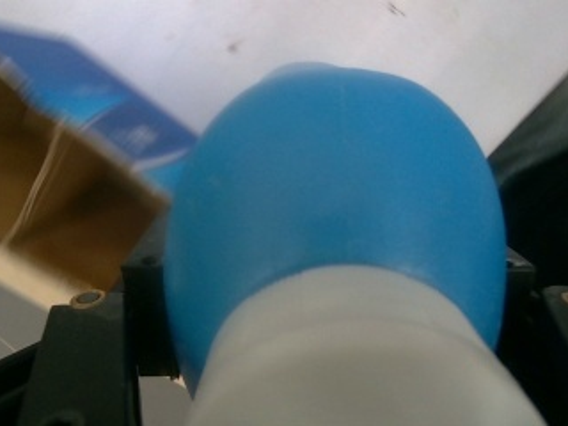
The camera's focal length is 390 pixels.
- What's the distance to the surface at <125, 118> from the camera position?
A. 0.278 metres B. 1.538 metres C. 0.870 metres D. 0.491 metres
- A
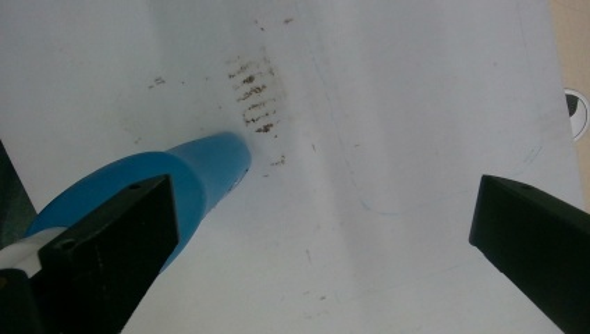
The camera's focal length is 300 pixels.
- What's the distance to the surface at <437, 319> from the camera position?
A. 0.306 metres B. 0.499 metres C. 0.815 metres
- A
